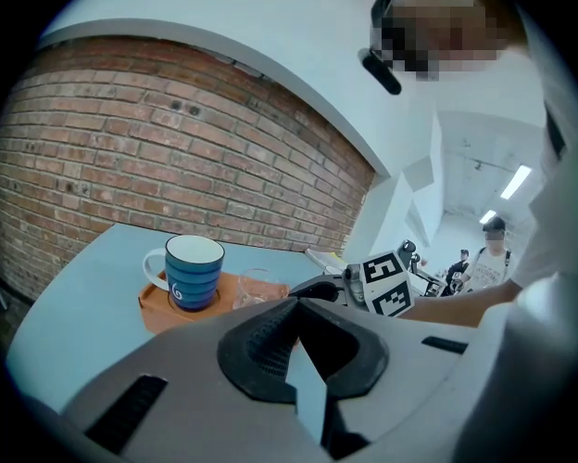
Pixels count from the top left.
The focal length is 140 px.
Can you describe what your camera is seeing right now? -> A light blue table stands by a brick wall, with a mug and a clear container on an orange-brown tray. The dark fingers of a gripper are in the foreground, and an arm reaches in from the right. Further back, people are standing in a bright white room with ceiling lights.
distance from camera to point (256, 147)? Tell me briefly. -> The picture puts point (256, 147) at a depth of 47.9 centimetres.
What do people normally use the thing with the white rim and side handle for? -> It is normally used for drinking hot drinks such as coffee or tea.
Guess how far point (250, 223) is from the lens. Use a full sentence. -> From the viewpoint of this photo, point (250, 223) is 58.0 centimetres away.
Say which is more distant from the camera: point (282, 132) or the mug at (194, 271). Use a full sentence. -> From the camera's viewpoint, the farther of point (282, 132) and the mug at (194, 271) is point (282, 132).
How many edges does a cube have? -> Twelve edges
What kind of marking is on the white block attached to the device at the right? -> It has black and white square patterns that look like fiducial markers.
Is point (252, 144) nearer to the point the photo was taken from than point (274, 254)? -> yes
